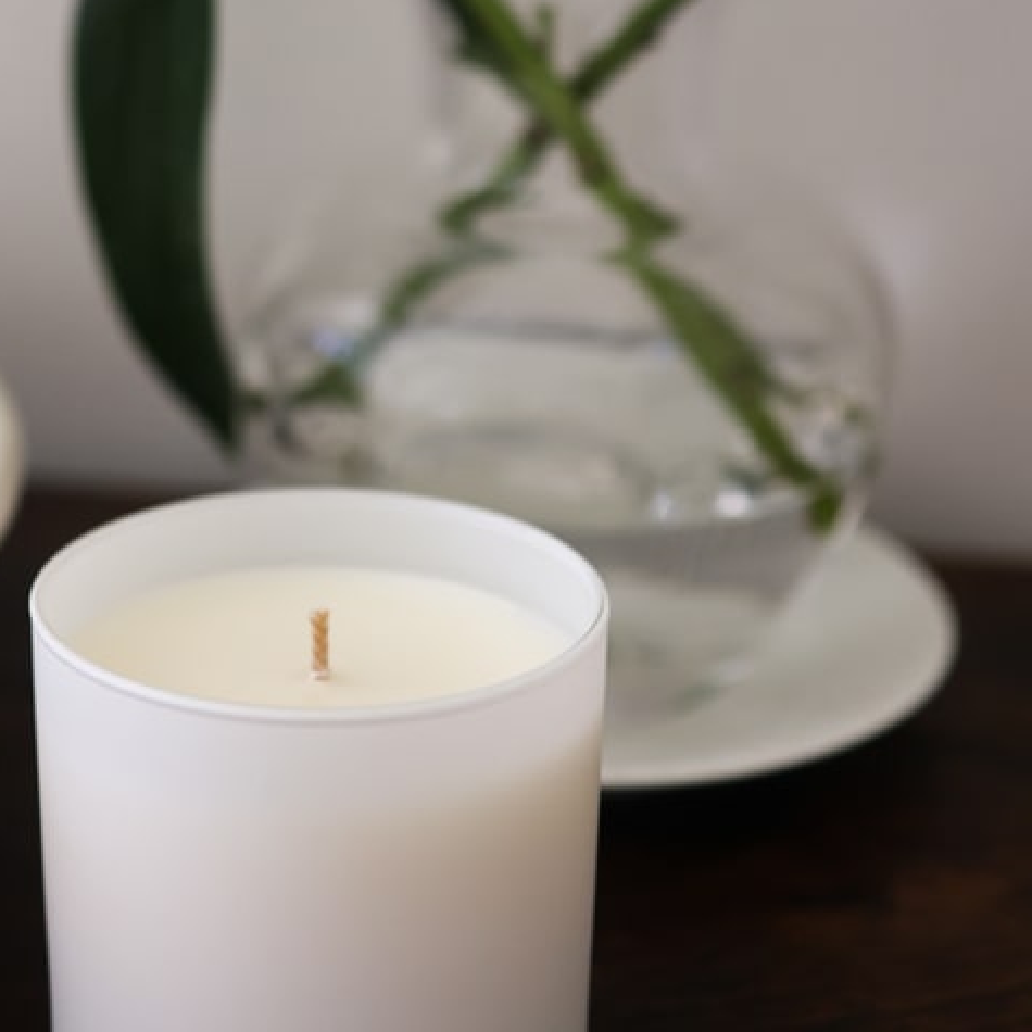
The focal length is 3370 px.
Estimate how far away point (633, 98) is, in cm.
58.8
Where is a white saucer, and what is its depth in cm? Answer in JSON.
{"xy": [804, 676], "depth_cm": 60.3}
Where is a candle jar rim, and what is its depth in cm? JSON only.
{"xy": [316, 557], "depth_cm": 49.8}
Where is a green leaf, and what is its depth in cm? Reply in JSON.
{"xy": [159, 101], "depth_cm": 58.9}
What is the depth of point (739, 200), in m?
0.60
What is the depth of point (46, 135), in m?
0.71
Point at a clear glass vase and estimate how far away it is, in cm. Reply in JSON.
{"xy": [587, 277], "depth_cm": 58.3}
